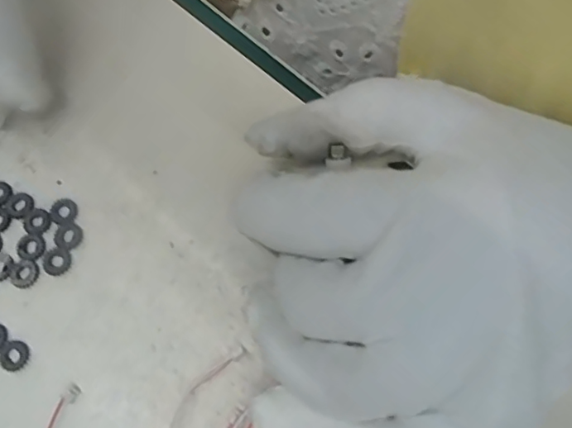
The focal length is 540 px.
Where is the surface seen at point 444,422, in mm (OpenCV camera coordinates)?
(41, 55, 145)

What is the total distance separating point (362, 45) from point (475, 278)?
0.125 m

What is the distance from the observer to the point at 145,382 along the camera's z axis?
18.0 centimetres

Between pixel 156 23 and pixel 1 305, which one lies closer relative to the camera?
pixel 1 305

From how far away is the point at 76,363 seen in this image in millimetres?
181

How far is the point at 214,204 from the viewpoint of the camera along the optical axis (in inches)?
7.83

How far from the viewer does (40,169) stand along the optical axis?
0.204 meters

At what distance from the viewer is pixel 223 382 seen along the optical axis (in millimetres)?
180

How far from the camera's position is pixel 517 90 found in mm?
198

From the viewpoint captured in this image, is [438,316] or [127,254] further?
[127,254]

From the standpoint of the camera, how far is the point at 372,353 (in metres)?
0.146

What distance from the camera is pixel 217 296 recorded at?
0.190 m

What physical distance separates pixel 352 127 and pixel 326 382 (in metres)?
0.073

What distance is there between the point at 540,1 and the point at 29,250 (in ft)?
0.631

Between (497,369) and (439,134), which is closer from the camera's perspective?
(497,369)

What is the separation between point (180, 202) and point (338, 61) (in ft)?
0.319

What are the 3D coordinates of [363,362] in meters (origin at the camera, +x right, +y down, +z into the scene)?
(0.020, 0.040, 0.147)

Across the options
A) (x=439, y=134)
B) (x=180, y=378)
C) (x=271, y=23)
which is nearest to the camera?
(x=439, y=134)

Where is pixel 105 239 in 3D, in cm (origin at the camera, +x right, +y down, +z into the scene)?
(-6.8, 0.9, 19.5)

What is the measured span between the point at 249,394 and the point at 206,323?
1.11 inches

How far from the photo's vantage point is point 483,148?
0.491 ft

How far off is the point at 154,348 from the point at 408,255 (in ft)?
0.318

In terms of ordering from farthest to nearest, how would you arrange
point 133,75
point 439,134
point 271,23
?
point 271,23 > point 133,75 > point 439,134
